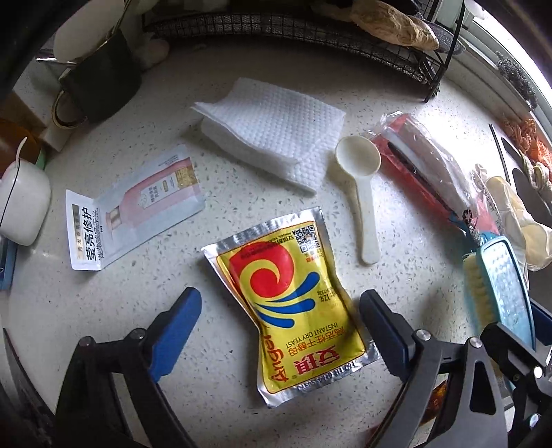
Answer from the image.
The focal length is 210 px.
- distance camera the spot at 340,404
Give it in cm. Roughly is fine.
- Maybe 9 centimeters.
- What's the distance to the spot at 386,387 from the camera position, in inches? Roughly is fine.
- Around 4 inches.
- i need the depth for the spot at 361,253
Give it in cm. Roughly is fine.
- The depth is 11 centimeters.
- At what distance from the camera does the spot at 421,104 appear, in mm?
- It's about 149 millimeters away.
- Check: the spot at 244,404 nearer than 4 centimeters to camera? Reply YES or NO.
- NO
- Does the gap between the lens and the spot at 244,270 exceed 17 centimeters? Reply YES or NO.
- NO
